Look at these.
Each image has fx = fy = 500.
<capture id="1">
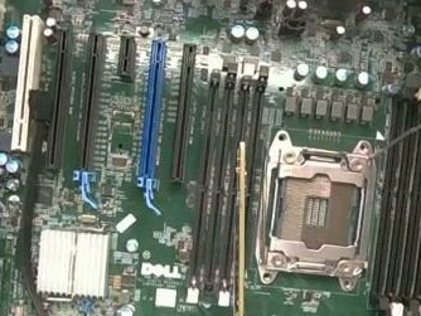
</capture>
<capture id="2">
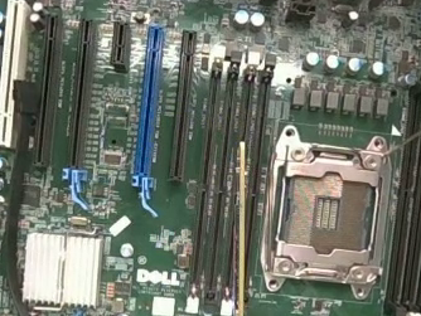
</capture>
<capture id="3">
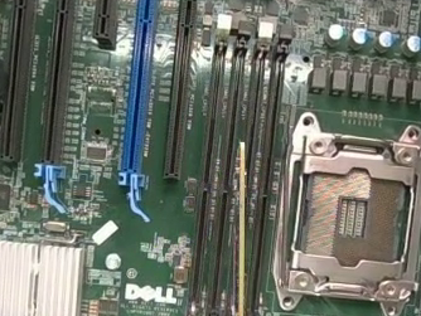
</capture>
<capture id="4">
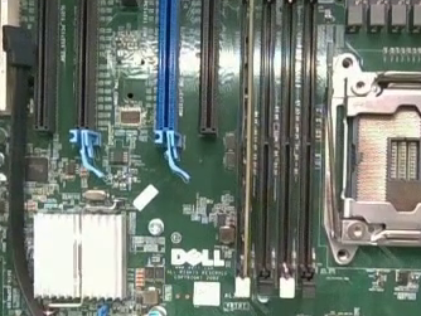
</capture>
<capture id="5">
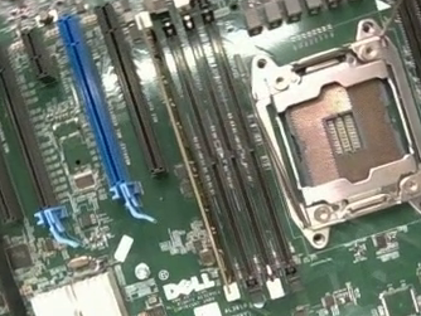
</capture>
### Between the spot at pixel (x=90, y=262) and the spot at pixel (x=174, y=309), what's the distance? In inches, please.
2.0

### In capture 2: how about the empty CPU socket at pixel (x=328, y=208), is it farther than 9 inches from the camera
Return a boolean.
True

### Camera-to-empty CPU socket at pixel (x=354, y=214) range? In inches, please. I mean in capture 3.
10.2

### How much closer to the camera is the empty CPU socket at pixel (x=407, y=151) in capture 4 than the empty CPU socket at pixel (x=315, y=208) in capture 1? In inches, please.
3.6

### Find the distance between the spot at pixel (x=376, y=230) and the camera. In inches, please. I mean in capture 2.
12.1

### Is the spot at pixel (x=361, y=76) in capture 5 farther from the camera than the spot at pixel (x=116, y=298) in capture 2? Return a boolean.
False

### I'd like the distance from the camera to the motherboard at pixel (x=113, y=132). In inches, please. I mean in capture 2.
12.2

